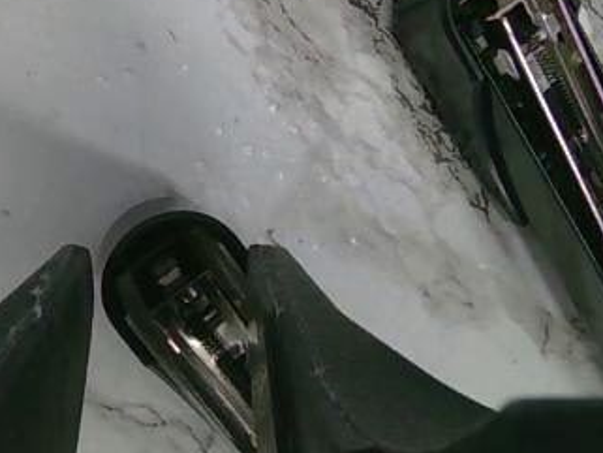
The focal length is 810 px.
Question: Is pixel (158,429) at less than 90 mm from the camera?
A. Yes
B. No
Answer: B

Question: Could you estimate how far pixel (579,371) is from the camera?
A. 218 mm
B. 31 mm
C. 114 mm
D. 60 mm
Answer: A

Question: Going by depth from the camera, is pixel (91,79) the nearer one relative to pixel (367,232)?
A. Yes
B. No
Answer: A

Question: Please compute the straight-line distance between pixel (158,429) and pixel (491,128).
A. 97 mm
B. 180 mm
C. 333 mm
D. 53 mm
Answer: A

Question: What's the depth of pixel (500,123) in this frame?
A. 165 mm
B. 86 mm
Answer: A

